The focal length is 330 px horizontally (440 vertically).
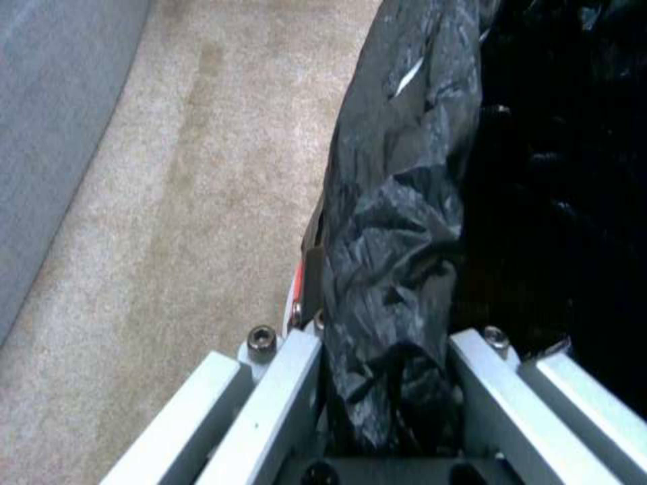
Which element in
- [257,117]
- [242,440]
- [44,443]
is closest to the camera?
[242,440]

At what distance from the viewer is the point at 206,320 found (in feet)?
1.355

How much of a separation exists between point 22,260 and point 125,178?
0.151 meters

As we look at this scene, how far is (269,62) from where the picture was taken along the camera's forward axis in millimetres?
653

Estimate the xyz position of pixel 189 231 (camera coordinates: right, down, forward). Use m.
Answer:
(-0.189, -0.011, 0.468)

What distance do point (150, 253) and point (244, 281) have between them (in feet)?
0.436

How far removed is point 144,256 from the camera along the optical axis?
44.4 centimetres

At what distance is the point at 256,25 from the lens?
2.307 feet

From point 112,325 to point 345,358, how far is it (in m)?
0.418

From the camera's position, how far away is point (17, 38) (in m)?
0.372

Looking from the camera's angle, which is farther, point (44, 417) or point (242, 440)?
point (44, 417)

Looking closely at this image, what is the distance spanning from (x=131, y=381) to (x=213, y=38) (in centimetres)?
52.4

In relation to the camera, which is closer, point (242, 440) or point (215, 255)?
point (242, 440)

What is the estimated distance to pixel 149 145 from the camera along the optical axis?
0.532 meters

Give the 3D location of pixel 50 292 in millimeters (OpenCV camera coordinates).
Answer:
(-343, 48, 413)

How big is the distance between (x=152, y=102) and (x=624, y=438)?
2.162ft

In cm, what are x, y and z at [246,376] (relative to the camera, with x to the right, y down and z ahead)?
(-2.0, 2.7, 8.6)

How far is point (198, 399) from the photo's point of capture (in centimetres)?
7.4

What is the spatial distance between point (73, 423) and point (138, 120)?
0.364m

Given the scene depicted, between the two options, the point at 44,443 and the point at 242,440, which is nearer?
the point at 242,440

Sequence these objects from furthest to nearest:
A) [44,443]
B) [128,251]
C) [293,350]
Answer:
[128,251] → [44,443] → [293,350]

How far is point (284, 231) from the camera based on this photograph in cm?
48.1

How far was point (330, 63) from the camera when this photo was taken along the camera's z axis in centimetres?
66.7
